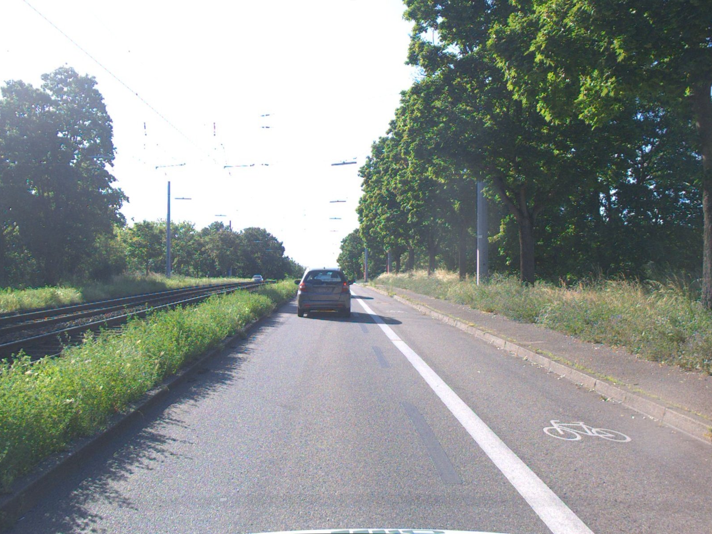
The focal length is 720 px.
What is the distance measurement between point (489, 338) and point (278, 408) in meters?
9.40

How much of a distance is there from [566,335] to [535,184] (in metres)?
9.37

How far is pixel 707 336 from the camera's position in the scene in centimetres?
1048

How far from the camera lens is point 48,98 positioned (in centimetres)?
4252

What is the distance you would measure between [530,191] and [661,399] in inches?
651

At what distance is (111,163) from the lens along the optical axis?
48.5 metres

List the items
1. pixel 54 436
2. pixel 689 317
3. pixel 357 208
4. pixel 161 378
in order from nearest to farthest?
1. pixel 54 436
2. pixel 161 378
3. pixel 689 317
4. pixel 357 208

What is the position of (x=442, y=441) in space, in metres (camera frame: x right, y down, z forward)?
(0.77, 1.47, 6.38)

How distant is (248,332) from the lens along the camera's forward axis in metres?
15.7

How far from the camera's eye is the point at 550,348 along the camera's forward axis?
12.9 m

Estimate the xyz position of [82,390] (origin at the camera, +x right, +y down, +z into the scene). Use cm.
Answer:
(-239, 102, 626)

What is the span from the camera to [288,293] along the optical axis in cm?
3417

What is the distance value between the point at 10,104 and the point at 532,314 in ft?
118

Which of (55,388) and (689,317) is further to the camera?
(689,317)

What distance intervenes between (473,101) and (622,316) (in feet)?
35.3

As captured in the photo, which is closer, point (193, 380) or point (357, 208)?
point (193, 380)

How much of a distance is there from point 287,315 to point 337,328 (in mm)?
4768

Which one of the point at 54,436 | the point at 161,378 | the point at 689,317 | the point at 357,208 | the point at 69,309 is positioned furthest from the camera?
the point at 357,208

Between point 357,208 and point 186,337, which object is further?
point 357,208

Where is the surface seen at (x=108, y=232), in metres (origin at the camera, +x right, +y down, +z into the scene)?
(-22.38, -3.02, 64.79)

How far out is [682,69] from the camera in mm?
9952

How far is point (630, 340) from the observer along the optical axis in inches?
499

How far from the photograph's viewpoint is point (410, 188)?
36913mm
